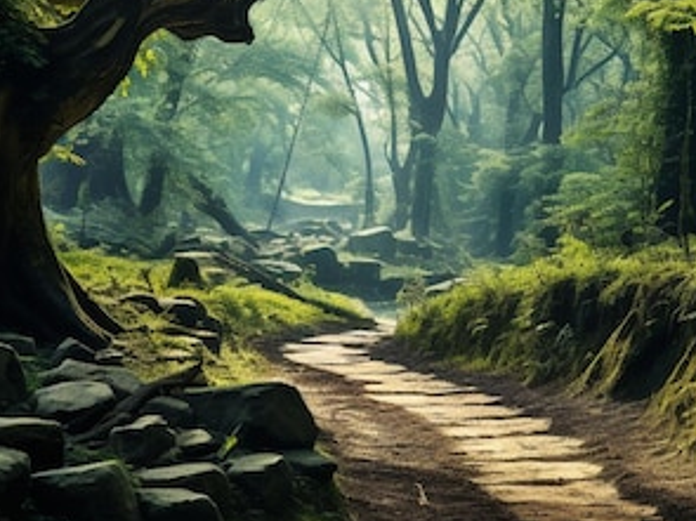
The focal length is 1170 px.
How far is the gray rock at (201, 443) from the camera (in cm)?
755.9
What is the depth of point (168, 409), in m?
8.102
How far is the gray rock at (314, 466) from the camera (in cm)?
778.9
